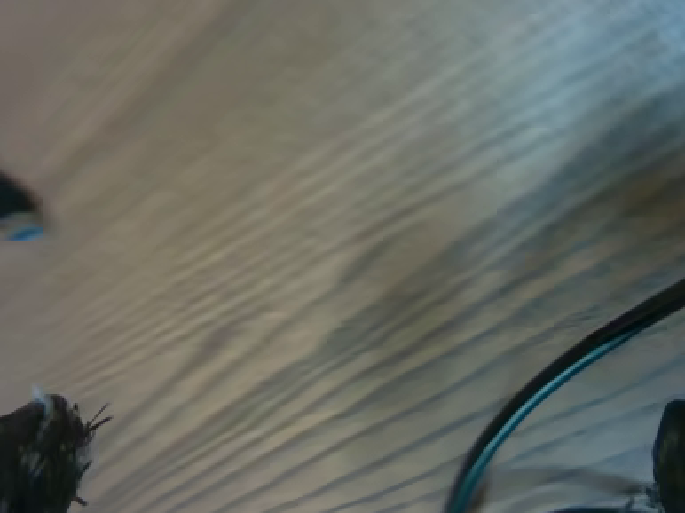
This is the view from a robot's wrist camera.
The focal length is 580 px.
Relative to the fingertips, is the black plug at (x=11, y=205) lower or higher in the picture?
Higher.
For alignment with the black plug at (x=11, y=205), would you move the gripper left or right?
Left.
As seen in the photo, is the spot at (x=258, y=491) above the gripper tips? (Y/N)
N.
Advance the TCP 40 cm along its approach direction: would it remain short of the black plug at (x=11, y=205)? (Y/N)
N.
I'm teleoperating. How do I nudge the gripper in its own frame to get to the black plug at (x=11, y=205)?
16.8 cm to the left, 3.2 cm down and 16.7 cm forward.
